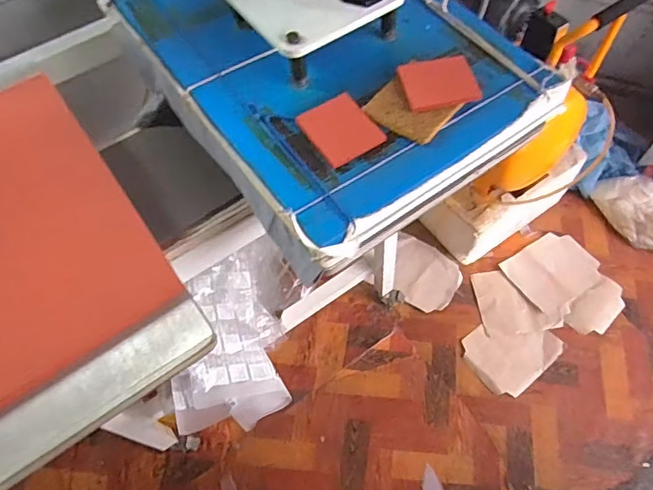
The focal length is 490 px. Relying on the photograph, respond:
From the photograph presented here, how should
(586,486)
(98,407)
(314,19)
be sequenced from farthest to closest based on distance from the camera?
(586,486) → (314,19) → (98,407)

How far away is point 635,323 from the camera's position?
1507 mm

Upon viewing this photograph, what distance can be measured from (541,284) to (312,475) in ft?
2.966

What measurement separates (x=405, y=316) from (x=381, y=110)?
969 millimetres

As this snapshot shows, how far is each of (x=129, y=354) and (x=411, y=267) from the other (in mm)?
1130

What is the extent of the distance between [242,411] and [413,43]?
2.489 feet

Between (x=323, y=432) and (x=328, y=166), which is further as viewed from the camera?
(x=323, y=432)

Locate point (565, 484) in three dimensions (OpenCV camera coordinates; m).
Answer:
(0.634, 0.635, 1.225)

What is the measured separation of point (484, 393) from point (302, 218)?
1.040 meters

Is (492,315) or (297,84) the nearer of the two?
(297,84)

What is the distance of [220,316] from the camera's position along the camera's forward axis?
109.2 cm

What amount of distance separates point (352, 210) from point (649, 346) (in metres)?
1.322

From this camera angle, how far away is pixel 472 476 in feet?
4.058

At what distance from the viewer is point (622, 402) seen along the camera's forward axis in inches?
52.85

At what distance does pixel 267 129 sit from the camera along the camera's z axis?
2.090 feet

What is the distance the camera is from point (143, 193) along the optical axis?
2.625 ft

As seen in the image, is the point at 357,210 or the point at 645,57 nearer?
the point at 357,210

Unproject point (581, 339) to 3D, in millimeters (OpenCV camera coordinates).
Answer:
(782, 290, 1436)

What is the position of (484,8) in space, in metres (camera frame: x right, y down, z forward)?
(0.356, -0.528, 1.110)

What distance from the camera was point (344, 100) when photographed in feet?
2.110

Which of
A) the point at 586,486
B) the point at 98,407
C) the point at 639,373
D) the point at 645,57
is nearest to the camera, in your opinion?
the point at 98,407

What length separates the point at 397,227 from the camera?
62.2 cm

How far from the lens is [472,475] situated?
1241mm
